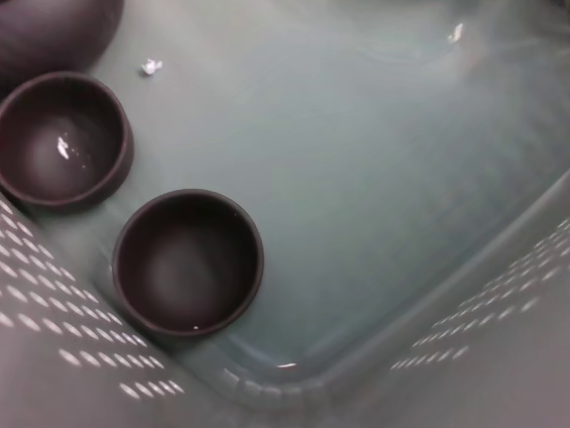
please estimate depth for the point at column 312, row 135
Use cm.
23.6 centimeters
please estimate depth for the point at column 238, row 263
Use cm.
21.3 centimeters
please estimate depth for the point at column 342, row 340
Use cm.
21.4 centimeters
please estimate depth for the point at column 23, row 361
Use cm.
10.0 centimeters
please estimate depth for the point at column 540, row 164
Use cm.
23.1 centimeters
